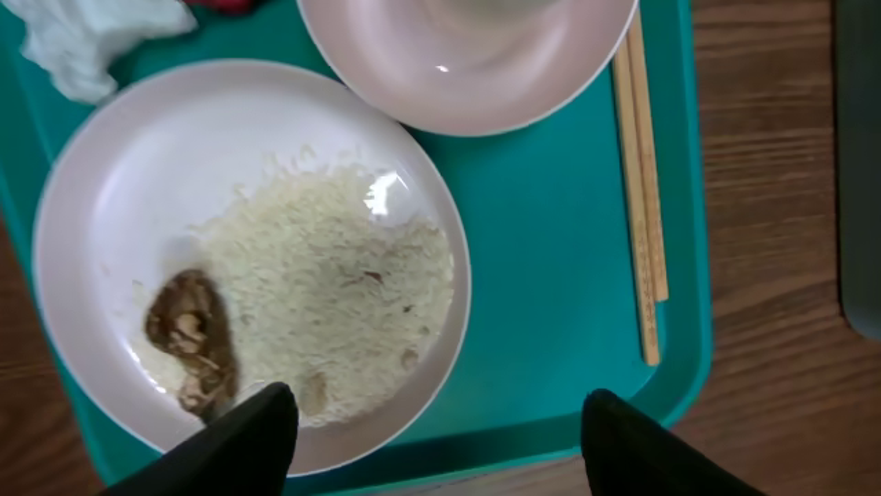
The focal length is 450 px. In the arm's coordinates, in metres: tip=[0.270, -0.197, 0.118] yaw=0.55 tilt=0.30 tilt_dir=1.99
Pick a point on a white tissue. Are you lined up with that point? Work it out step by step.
White tissue: at (84, 32)
Going straight down, the gripper lands at: (429, 283)
Gap right in the picture ≈ -0.138 m
Gap up in the picture ≈ 0.104 m
Picture right, in the arm's axes = (cos(yaw), sin(yaw)) = (cos(0.55), sin(0.55)) = (0.853, 0.523)
Picture up, in the arm's axes = (-sin(yaw), cos(yaw)) = (-0.523, 0.853)
Move = gap right · picture right + gap up · picture up = -0.138 · (0.853, 0.523) + 0.104 · (-0.523, 0.853) = (-0.172, 0.017) m
Target = tip + move = (0.270, -0.197) + (-0.172, 0.017) = (0.098, -0.180) m
Distance to move = √((-0.172)² + 0.017²) = 0.173 m
Lined up (within 0.02 m)? 0.173 ≥ 0.02, so no
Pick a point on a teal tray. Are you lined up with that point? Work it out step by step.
Teal tray: at (533, 178)
Going straight down, the gripper lands at: (429, 283)
Gap right in the picture ≈ 0.049 m
Gap up in the picture ≈ 0.049 m
Picture right, in the arm's axes = (cos(yaw), sin(yaw)) = (cos(0.55), sin(0.55)) = (0.853, 0.523)
Picture up, in the arm's axes = (-sin(yaw), cos(yaw)) = (-0.523, 0.853)
Move = gap right · picture right + gap up · picture up = 0.049 · (0.853, 0.523) + 0.049 · (-0.523, 0.853) = (0.016, 0.067) m
Target = tip + move = (0.270, -0.197) + (0.016, 0.067) = (0.286, -0.130) m
Distance to move = √(0.016² + 0.067²) = 0.069 m
Lined up (within 0.02 m)? 0.069 ≥ 0.02, so no
